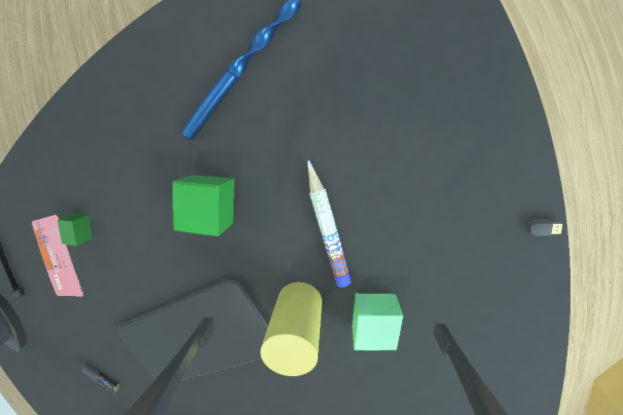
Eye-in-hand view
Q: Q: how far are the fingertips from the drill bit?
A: roughly 15.9 cm
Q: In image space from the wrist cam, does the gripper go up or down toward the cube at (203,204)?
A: That's a move up.
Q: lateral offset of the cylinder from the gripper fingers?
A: Should be 1.7 cm left.
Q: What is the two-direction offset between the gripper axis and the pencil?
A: Shift it 0.1 cm right and 2.0 cm up.
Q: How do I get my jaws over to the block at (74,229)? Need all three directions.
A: 20.7 cm left, 1.8 cm up and 7.0 cm forward in the hand's frame.
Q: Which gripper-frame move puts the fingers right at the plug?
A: 16.5 cm right, 2.3 cm up and 7.5 cm forward.
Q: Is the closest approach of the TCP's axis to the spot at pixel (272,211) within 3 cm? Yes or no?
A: No
